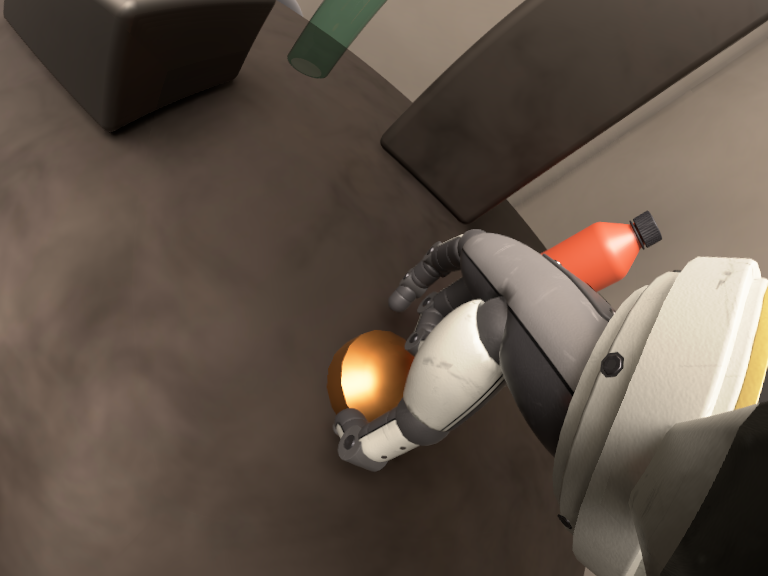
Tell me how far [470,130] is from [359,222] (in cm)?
12.2

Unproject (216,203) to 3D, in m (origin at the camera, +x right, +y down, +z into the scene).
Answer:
(-0.088, -0.045, 0.149)

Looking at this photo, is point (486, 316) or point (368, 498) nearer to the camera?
point (486, 316)

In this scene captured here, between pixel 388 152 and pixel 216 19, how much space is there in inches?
7.33

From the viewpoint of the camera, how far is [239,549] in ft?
0.288

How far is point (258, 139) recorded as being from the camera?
0.610 feet

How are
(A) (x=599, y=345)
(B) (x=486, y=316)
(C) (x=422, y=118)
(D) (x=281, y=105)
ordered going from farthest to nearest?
(C) (x=422, y=118) → (D) (x=281, y=105) → (B) (x=486, y=316) → (A) (x=599, y=345)

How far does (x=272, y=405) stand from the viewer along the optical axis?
0.127 meters

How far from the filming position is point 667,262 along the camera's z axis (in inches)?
16.94

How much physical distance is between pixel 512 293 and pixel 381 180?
0.201m

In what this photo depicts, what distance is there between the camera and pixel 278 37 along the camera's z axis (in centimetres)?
26.3

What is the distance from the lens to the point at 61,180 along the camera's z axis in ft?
0.305

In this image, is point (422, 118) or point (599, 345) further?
point (422, 118)

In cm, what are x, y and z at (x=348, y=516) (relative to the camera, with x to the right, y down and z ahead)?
(-1.7, 10.6, 12.2)

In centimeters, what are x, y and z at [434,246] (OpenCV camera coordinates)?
(2.5, -2.1, 15.6)

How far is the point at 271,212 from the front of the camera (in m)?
0.170

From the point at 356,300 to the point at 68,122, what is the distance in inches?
8.19

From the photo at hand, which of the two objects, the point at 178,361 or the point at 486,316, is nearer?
the point at 486,316

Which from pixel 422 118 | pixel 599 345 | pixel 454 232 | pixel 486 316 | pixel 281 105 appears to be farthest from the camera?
pixel 454 232

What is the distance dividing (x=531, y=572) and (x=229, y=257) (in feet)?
1.036

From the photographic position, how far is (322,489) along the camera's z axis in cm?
12.2

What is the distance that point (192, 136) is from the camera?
153 millimetres

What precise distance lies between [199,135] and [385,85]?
289 mm
